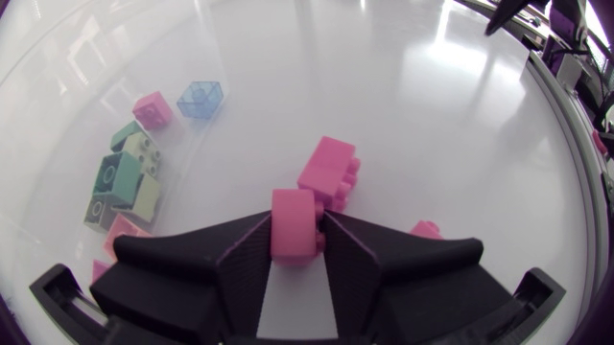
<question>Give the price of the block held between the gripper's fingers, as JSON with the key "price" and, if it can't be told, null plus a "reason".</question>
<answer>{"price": null, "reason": "The photo doesn't show what the block cost."}</answer>
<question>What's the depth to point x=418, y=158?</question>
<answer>13.5 cm</answer>
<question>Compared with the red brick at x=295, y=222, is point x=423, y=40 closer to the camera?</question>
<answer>no</answer>
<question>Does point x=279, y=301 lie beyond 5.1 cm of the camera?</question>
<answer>yes</answer>
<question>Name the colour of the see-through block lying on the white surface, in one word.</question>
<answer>Blue</answer>
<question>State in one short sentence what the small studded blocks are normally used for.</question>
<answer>They are normally clicked together to build toy models.</answer>
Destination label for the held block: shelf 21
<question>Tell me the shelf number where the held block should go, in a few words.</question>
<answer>Shelf 21</answer>
